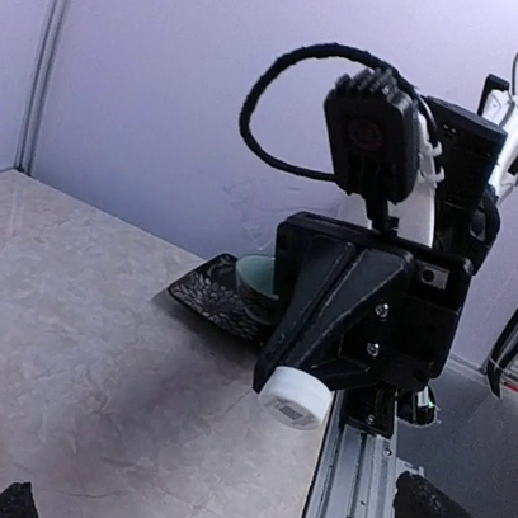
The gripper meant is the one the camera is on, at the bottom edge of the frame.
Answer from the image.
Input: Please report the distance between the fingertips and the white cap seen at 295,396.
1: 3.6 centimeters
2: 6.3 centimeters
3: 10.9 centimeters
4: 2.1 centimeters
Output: 2
